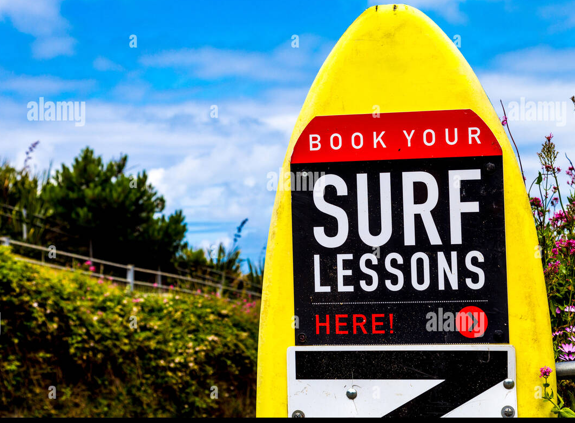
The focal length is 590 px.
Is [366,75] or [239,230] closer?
[366,75]

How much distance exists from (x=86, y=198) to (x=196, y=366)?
9.18m

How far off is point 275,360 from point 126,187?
601 inches

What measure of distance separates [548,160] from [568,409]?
1505mm

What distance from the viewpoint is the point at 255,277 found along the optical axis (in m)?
14.0

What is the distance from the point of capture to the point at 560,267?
130 inches

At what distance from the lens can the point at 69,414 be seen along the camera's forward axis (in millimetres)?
7376

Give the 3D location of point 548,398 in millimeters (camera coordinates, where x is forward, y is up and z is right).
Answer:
(2323, -735, 1025)

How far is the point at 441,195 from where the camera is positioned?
2.38 meters

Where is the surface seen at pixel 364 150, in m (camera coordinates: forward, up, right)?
(2.45, 0.25, 0.32)

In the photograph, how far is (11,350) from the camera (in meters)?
7.17

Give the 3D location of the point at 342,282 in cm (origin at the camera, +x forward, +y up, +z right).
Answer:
(242, -29, 22)

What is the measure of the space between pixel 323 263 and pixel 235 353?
756cm

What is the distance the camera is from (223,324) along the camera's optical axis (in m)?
10.3

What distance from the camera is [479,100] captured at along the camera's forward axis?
249 cm

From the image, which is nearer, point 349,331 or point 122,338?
point 349,331

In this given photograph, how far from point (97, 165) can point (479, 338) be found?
1679 cm

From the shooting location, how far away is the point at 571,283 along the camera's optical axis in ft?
10.4

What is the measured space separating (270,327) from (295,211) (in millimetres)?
501

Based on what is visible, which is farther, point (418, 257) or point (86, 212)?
point (86, 212)

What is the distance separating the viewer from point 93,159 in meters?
17.9
